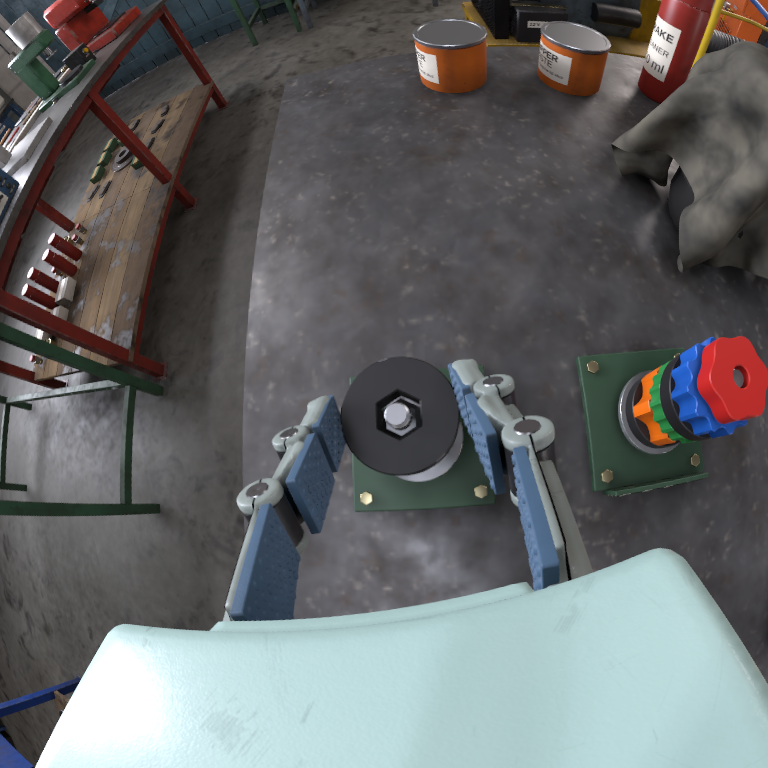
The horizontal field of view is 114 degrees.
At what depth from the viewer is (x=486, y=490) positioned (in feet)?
0.903

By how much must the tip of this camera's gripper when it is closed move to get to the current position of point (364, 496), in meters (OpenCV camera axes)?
(-0.021, 0.071, 0.121)

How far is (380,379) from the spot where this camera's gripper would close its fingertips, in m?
0.028

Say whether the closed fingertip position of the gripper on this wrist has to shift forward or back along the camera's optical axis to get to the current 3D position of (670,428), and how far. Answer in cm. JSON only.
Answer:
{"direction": "forward", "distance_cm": 2.6}

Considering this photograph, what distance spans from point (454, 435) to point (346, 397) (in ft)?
0.183

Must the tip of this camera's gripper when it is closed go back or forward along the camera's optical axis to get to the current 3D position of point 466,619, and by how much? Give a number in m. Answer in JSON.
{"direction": "back", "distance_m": 0.130}

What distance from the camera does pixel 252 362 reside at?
1.146 feet

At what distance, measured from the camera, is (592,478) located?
0.267m

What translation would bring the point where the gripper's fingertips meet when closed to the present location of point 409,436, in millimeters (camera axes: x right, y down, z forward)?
(6, 9, 11)

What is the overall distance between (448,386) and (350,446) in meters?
0.055

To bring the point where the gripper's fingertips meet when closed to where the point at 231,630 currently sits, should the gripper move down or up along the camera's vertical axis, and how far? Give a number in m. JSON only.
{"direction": "down", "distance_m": 0.025}

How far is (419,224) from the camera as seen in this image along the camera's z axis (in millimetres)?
352

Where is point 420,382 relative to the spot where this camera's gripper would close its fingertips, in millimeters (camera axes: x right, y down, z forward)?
(12, -17, 16)

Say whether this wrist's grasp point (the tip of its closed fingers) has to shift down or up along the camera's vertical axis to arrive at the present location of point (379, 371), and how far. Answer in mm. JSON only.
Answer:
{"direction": "up", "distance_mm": 22}

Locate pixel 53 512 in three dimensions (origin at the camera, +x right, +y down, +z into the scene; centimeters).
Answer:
(-100.2, 39.0, 82.5)

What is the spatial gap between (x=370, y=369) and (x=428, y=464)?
0.179 ft

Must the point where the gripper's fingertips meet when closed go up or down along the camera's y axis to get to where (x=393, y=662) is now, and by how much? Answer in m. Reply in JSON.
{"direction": "down", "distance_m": 0.016}

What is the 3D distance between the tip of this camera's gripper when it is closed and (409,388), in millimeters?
22

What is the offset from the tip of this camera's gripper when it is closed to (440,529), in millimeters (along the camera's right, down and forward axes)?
(39, 97, 115)

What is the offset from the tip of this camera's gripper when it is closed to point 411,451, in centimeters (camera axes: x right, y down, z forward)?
(0.7, 1.6, 0.9)
